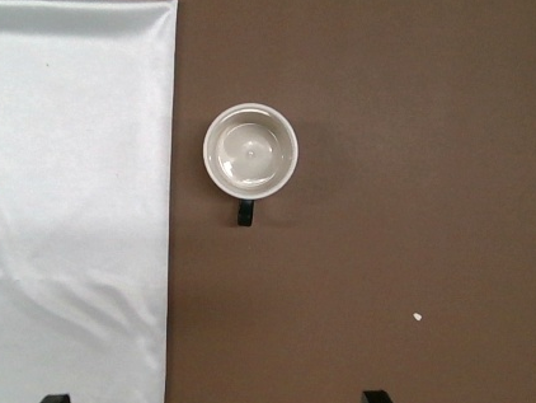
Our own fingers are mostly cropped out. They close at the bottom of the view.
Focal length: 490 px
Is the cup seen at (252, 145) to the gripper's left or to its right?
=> Right
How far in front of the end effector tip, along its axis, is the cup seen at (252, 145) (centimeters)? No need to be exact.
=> Approx. 42 centimeters
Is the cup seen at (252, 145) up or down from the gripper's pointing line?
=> Up
